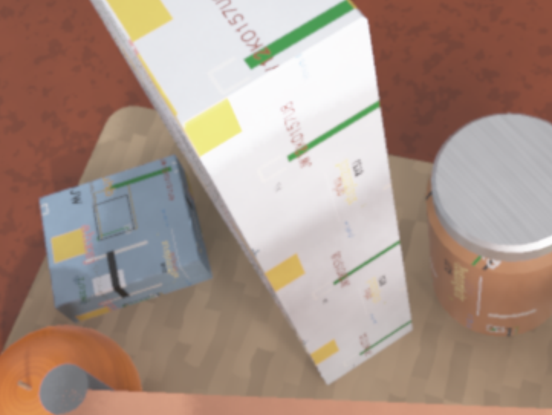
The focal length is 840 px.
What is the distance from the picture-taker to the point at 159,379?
1.580ft

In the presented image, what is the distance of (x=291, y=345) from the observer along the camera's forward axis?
0.475 meters

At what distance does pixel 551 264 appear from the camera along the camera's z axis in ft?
1.192

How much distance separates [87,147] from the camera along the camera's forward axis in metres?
0.560

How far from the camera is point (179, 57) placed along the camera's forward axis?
22.6cm

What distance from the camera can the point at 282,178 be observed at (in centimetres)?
26.3

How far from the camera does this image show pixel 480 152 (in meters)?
0.371
